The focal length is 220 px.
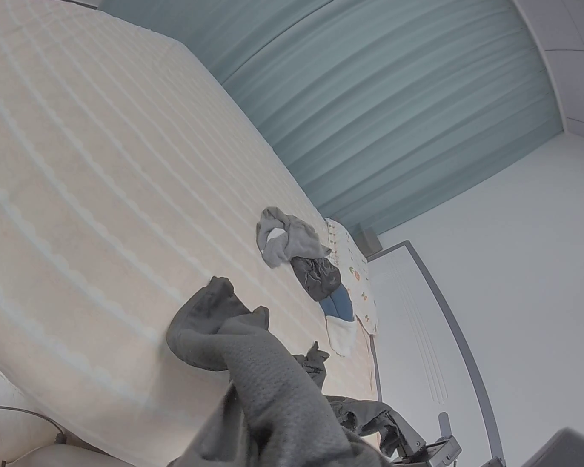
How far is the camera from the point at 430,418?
0.590 m

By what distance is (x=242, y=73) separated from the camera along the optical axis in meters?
1.346

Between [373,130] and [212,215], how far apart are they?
1448 millimetres

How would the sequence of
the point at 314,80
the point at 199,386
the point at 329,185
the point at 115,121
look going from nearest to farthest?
1. the point at 199,386
2. the point at 115,121
3. the point at 314,80
4. the point at 329,185

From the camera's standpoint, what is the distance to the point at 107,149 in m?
0.286

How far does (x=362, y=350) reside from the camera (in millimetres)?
900

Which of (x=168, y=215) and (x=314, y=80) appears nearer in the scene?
(x=168, y=215)

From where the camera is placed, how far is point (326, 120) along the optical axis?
1484mm

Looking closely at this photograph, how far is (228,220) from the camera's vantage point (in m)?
0.508

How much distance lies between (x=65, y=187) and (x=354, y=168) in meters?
1.679

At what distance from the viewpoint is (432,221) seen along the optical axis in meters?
1.605

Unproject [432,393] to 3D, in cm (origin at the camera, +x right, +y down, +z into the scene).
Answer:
(58.7, 60.4, 67.1)

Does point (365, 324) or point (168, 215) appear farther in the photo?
point (365, 324)

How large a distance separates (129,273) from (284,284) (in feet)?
1.345

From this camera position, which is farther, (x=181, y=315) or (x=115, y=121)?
(x=115, y=121)

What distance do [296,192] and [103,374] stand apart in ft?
3.954

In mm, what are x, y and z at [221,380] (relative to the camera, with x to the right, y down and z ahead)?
(-100, 217, 271)

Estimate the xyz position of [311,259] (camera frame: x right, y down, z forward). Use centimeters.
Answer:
(6.4, 8.2, 70.5)

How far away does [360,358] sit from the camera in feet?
2.773

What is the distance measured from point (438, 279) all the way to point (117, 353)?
143.8 cm

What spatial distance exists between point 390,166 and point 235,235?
1498 millimetres

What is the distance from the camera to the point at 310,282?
68.7cm

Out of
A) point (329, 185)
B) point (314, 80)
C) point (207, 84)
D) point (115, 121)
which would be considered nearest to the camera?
point (115, 121)
